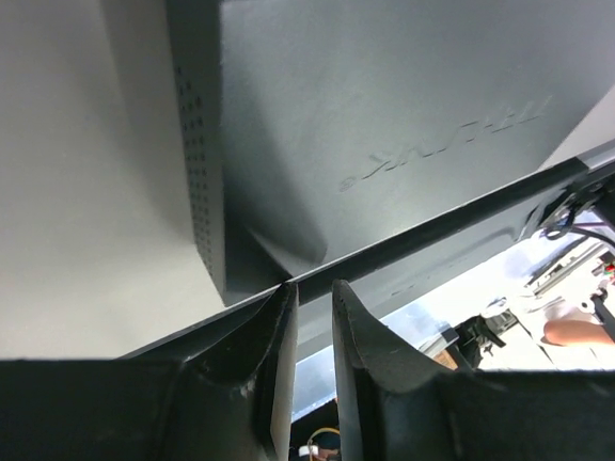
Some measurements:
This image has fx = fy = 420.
The switch at 391,108 lies at roughly 9.5cm from the camera.
Point 211,136 lies at roughly 8.4cm from the camera.
Point 507,51 lies at roughly 10.0cm from the camera.
